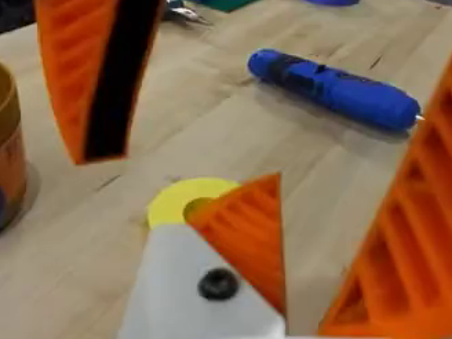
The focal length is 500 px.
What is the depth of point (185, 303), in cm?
10.5
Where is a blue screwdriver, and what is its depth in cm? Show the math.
Location: (363, 98)
Opposite edges: (327, 107), (338, 70)
Size in the image = √((338 − 327)² + (107 − 70)²) = 39 px
Actual size ≈ 4.2 cm
Distance = focal length × actual size / size in the image = 500 × 4.2 / 39 = 53.8 cm
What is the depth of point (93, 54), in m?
0.170
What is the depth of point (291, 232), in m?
0.403
